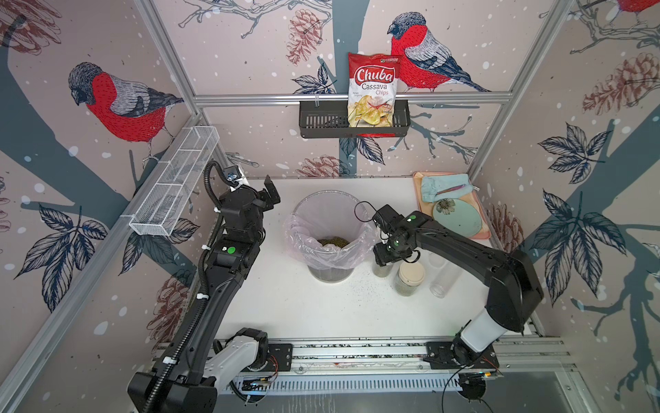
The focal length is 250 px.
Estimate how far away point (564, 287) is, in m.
0.769
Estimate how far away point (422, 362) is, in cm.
73.3
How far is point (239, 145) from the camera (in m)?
1.138
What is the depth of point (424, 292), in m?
0.876
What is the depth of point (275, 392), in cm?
69.8
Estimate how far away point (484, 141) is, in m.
1.118
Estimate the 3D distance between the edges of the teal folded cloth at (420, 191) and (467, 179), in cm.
24.7
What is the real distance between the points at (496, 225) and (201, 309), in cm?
114.5
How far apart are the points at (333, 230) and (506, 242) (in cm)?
71.8
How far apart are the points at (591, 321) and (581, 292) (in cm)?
7.6
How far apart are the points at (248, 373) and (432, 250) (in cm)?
63.0
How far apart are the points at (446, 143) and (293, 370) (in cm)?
107.2
